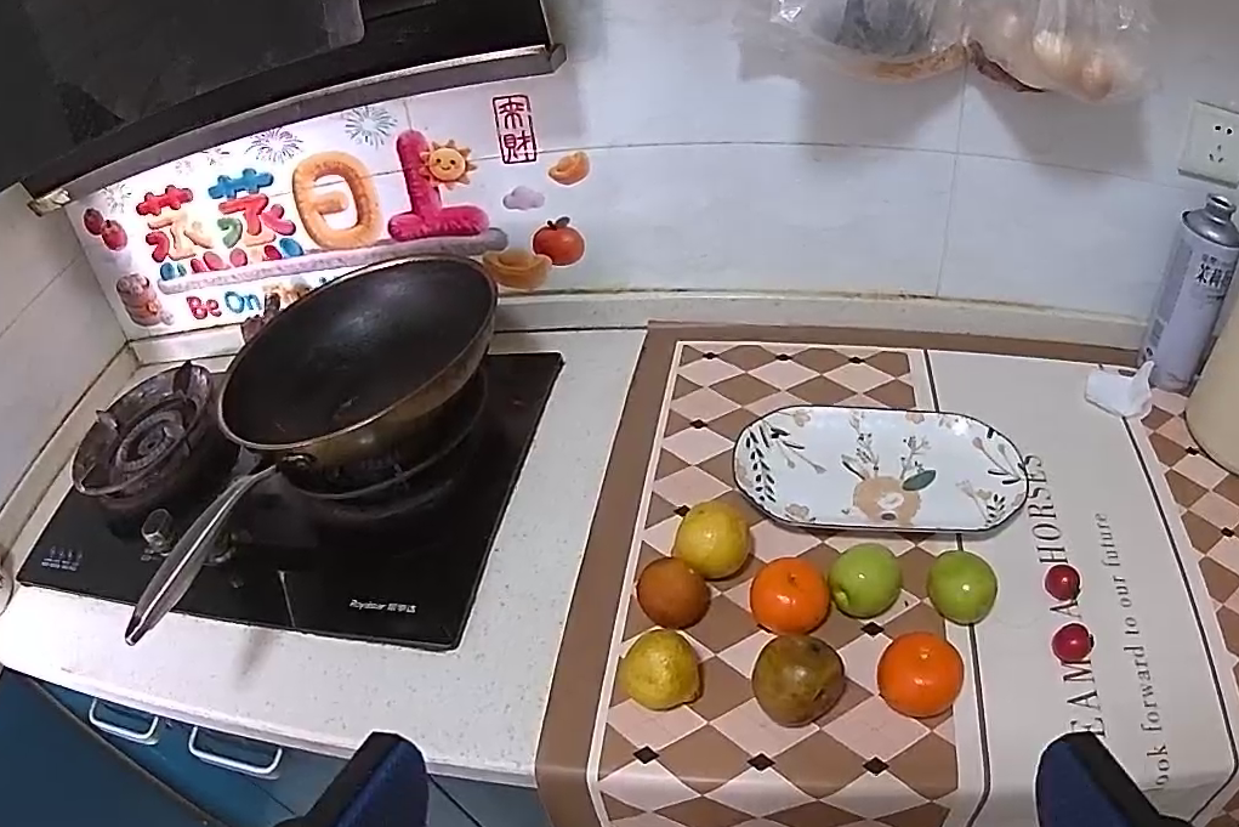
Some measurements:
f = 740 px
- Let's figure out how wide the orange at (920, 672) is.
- 6.5cm
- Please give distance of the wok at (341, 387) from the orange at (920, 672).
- 65.7cm
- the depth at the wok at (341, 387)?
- 73.3cm
